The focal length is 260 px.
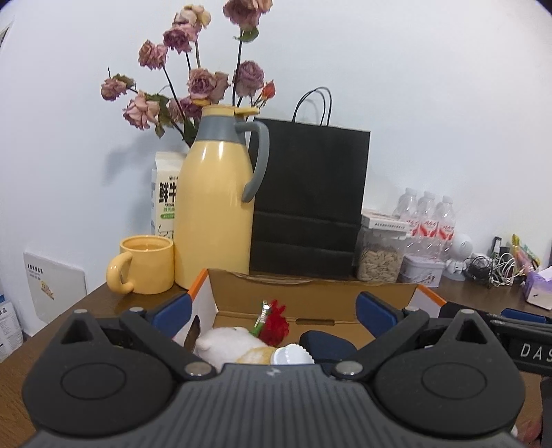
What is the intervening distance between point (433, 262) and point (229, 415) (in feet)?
2.037

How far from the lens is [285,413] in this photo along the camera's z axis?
0.044 metres

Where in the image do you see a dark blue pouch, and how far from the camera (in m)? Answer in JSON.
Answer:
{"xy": [324, 341], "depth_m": 0.256}

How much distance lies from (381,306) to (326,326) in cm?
26.2

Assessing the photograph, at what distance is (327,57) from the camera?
561 millimetres

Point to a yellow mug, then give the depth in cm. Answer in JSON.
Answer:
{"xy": [144, 263], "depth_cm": 36.4}

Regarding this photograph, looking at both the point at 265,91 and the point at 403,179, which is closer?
the point at 265,91

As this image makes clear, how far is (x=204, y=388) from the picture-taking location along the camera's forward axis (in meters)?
0.050

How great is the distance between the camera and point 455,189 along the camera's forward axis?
61.8 centimetres

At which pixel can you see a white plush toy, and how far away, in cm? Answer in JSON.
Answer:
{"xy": [224, 339], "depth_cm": 22.6}

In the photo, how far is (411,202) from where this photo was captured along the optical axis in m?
0.609

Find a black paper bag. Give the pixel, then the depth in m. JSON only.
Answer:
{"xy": [307, 200], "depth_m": 0.532}

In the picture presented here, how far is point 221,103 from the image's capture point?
1.517 feet

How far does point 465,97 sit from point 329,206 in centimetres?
60.3

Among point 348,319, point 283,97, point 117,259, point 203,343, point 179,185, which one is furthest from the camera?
point 283,97

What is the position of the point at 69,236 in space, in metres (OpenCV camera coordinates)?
(-0.712, 0.022, 0.685)

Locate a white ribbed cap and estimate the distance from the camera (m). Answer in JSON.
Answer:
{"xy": [292, 354], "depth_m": 0.188}

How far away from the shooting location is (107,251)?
0.689m

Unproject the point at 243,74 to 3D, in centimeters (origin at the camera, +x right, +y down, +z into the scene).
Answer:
(-5.6, -28.5, 40.9)

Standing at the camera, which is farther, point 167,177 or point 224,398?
point 167,177

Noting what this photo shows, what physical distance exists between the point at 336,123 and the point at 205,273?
1.619 ft

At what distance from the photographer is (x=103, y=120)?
610mm

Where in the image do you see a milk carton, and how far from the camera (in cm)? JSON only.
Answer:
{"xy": [166, 193], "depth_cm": 46.7}
